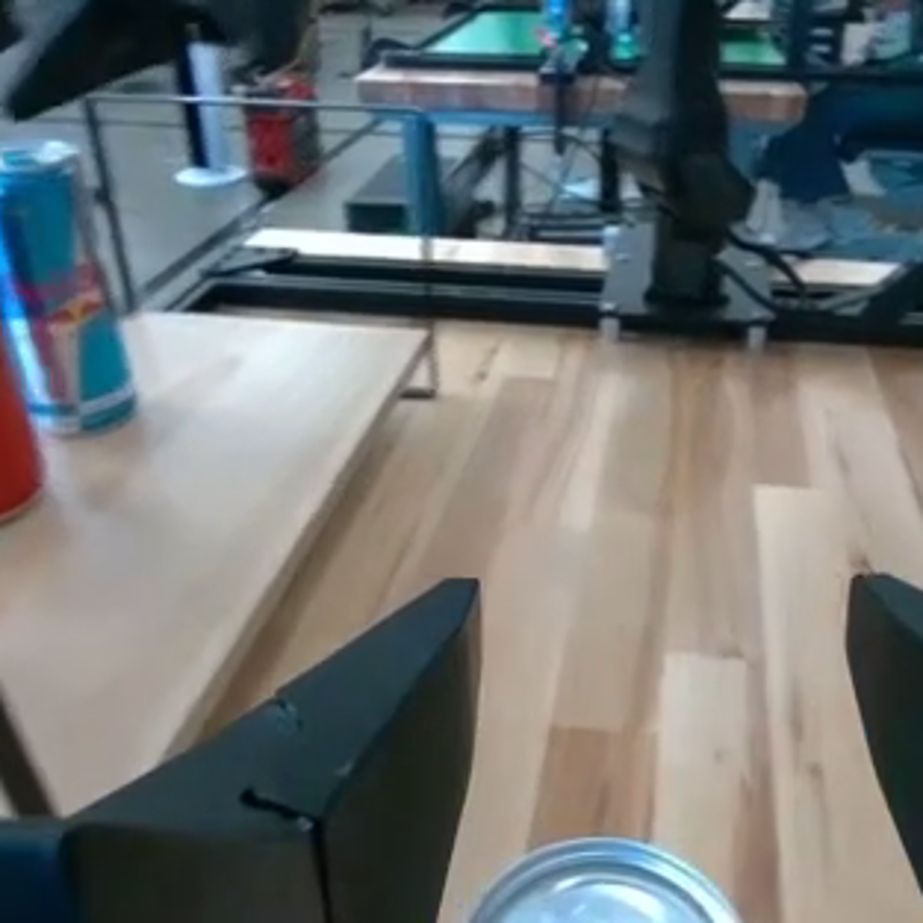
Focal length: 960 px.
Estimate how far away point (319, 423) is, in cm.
50.0
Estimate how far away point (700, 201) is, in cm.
66.1
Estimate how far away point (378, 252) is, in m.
0.817
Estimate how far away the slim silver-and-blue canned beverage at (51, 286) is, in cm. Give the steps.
Physical size ≈ 13.7 cm
Edge pixels: (10, 150), (95, 429)
Size in the image = √((95 - 10)² + (429 - 150)²) = 292 px
Distance from the camera = focal length · physical size / size in the image = 960 · 13.7 / 292 = 45.0 cm
